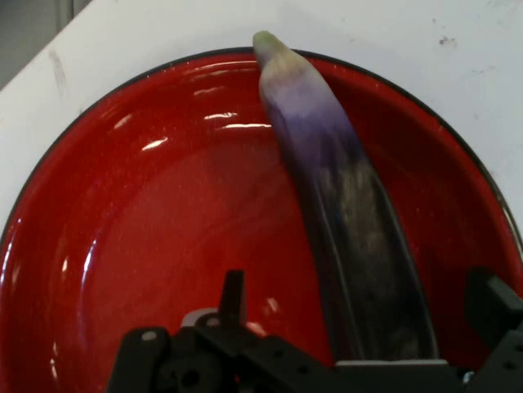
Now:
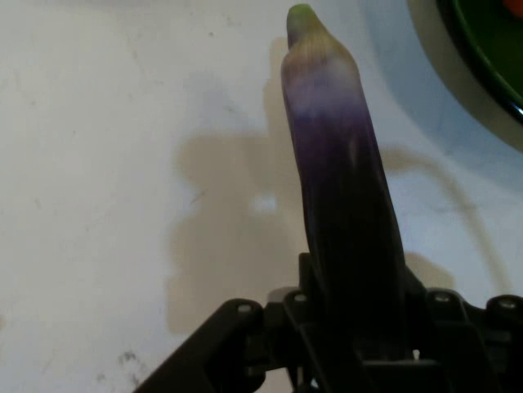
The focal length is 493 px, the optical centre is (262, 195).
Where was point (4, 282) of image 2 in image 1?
out of view
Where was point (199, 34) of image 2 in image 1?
out of view
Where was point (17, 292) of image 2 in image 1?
out of view
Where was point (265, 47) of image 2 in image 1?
out of view
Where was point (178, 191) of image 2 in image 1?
out of view
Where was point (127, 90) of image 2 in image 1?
out of view
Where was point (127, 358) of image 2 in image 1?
out of view
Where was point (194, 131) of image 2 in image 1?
out of view
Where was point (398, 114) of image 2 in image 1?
out of view
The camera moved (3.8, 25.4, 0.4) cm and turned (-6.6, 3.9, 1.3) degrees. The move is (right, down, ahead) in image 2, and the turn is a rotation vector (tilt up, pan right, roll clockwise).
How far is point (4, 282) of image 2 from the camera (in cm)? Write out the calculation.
Same point in image 1: out of view, so can't triangulate
Depth by eye ≈ 25.1 cm
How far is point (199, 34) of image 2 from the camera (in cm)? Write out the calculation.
Same point in image 1: out of view, so can't triangulate
Depth by eye ≈ 24.8 cm
